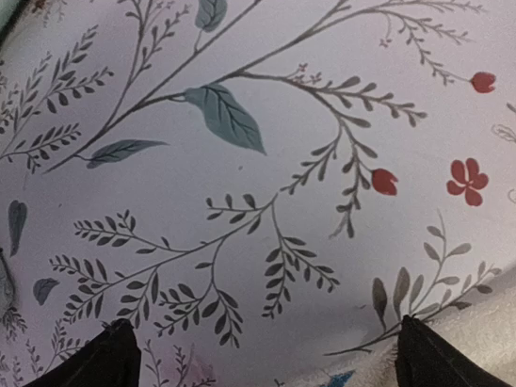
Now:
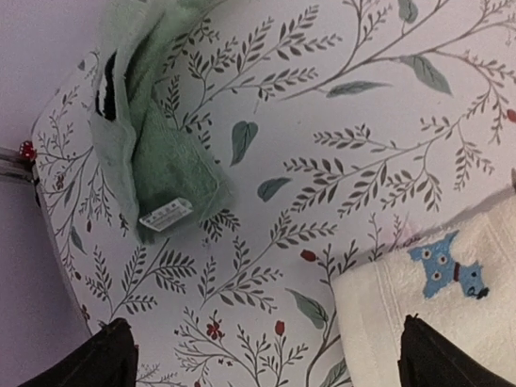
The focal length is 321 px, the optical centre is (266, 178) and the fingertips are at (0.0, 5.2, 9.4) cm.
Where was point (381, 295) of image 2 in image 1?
out of view
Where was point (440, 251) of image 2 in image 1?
out of view
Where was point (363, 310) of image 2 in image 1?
out of view
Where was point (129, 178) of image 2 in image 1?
out of view
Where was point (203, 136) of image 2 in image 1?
out of view
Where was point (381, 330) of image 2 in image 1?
out of view
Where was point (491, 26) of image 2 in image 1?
[354, 16]
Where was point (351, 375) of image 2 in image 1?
out of view
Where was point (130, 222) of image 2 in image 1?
out of view
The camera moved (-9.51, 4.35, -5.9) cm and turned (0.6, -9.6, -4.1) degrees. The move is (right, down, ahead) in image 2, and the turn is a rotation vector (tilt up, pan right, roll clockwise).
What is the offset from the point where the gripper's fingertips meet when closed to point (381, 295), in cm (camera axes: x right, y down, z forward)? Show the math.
Match in image 1: out of view, so can't triangulate
Estimated depth: about 15.4 cm
Right of the camera: about 6.1 cm
Down from the camera: about 6.1 cm
From the fingertips = (right, down, depth) - fingertips = (6.1, 6.1, 15.4) - (0.0, 5.2, 9.4) = (6.1, 0.9, 6.0) cm
Between the fingers? no
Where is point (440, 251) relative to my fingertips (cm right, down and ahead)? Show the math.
Match in image 1: out of view, so can't triangulate
Estimated depth: about 15.4 cm
Right of the camera: about 9.4 cm
Down from the camera: about 4.0 cm
From the fingertips = (right, down, depth) - fingertips = (9.4, 4.0, 15.4) - (0.0, 5.2, 9.4) = (9.4, -1.2, 6.0) cm
Between the fingers? no
